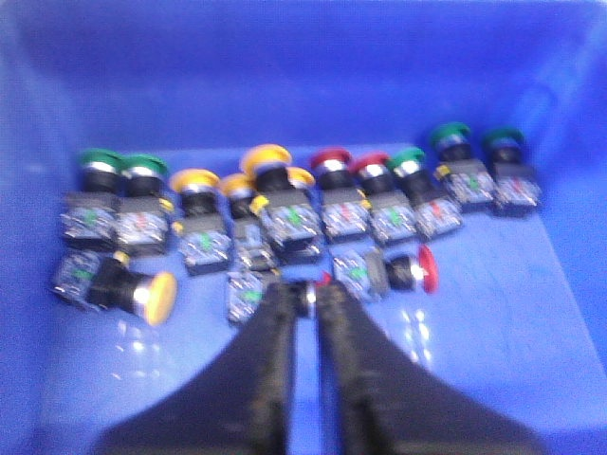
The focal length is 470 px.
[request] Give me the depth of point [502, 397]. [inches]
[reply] Roughly 13.2in from the viewpoint.
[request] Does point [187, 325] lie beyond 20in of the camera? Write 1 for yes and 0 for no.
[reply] 0
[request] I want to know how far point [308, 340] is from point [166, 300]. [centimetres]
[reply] My estimate is 10.7cm.
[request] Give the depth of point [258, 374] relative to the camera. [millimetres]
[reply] It's 72mm away.
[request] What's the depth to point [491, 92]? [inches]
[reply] Depth: 15.5in.
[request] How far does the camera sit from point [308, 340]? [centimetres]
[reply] Point [308, 340] sits about 34.6cm away.
